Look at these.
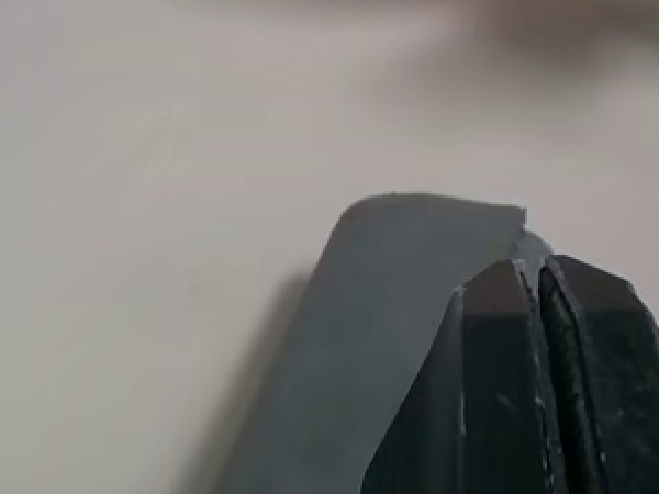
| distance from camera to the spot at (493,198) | 265 millimeters |
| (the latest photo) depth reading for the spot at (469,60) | 328 millimeters |
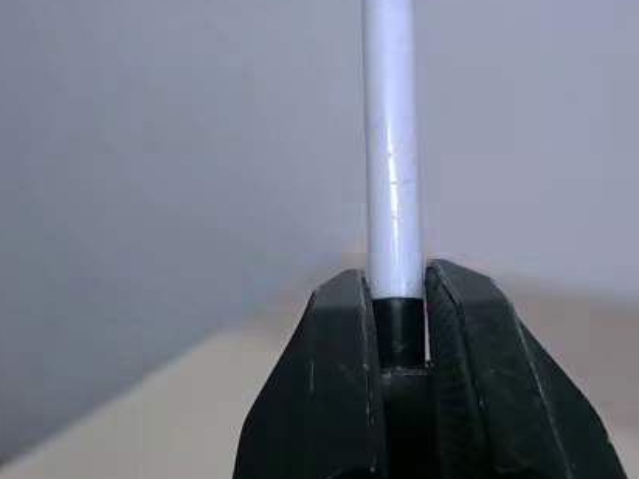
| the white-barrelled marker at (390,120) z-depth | 103 millimeters |
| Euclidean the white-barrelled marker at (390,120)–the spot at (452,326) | 42 millimeters |
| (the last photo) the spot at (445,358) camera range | 73 millimeters |
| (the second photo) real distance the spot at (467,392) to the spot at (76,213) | 867 millimeters |
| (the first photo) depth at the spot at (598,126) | 290 millimeters |
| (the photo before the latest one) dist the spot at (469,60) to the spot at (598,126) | 62 millimeters |
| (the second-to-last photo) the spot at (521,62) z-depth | 325 millimeters |
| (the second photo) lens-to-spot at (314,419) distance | 64 millimeters |
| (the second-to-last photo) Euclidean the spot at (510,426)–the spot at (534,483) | 5 millimeters |
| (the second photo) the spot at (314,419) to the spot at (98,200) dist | 825 millimeters |
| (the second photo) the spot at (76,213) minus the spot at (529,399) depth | 793 millimeters |
